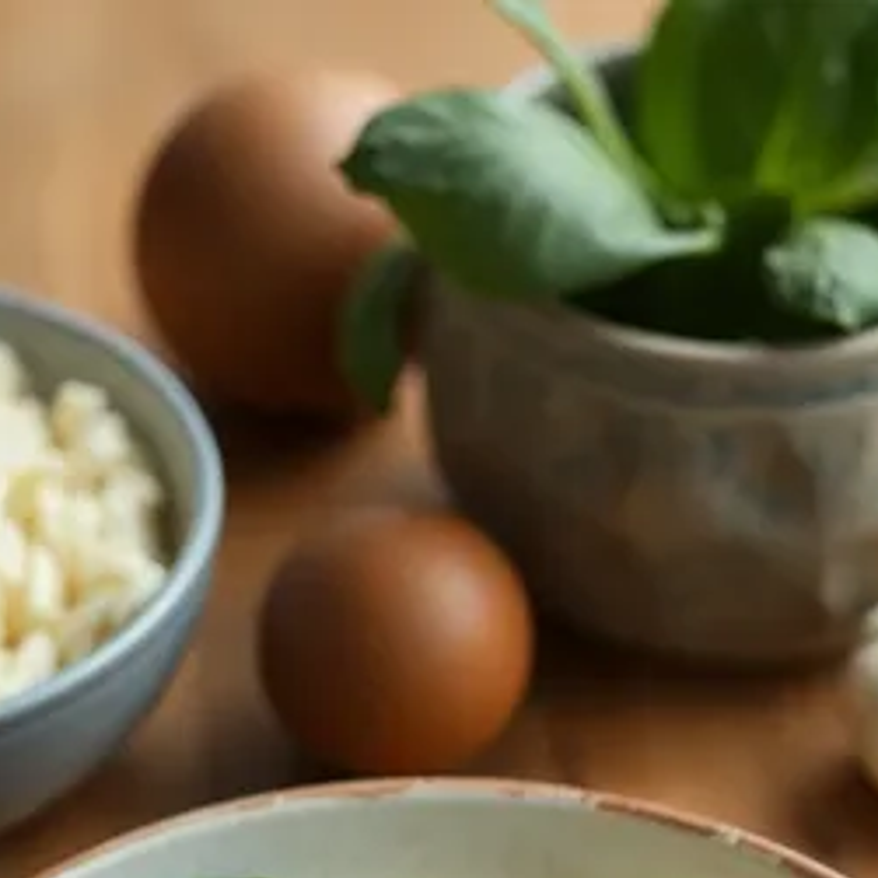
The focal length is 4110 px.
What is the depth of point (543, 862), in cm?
81.6
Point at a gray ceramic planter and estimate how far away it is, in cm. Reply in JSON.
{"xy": [743, 459], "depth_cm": 85.4}
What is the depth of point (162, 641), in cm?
82.7
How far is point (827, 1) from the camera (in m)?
0.85
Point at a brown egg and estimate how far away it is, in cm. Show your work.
Location: (260, 236)
Opposite edges: (243, 404), (281, 75)
Apparent size = sqrt((281 - 243)^2 + (404 - 75)^2) = 331 px
True size: about 7.6 cm
Distance = focal length * true size / apparent size = 4110 * 7.6 / 331 = 94.4 cm
